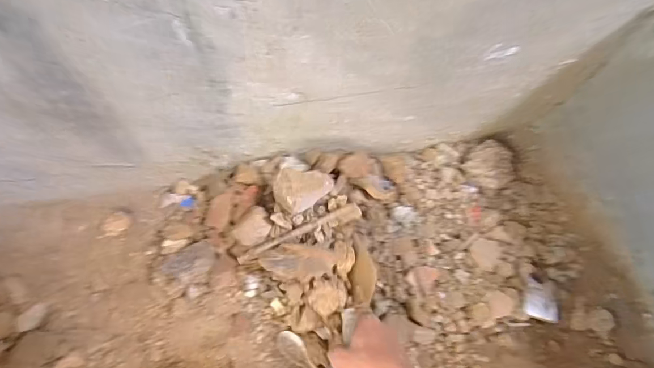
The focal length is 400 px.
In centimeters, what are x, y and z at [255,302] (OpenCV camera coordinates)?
(-11.0, 18.2, 61.3)

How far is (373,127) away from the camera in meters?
0.614

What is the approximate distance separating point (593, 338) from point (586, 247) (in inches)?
5.49

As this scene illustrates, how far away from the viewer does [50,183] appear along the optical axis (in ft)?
1.980

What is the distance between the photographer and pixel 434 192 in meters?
0.680

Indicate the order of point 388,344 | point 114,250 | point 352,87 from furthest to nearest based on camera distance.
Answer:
point 114,250, point 352,87, point 388,344

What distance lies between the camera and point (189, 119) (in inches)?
20.35

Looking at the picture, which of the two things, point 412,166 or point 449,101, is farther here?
point 412,166

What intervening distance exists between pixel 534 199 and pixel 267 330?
493 mm

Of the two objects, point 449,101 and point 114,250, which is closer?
point 449,101

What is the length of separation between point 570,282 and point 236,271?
1.664 feet

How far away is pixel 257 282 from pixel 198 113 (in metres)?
0.268

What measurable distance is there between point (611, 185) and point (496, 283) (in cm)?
23.1

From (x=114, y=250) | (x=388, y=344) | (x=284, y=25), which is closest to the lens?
(x=284, y=25)

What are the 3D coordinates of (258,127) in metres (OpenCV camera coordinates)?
(-0.097, -0.079, 0.565)

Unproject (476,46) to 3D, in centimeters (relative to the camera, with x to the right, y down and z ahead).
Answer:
(18.3, -17.0, 51.4)

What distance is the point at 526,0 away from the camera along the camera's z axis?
18.20 inches

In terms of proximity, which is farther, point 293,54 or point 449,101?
point 449,101

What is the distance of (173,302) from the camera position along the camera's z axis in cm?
63.1

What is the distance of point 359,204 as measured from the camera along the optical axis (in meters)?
0.627

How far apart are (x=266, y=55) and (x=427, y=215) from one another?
14.66 inches

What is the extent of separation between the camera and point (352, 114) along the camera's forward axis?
0.577 metres

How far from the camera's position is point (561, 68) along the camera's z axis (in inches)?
23.20
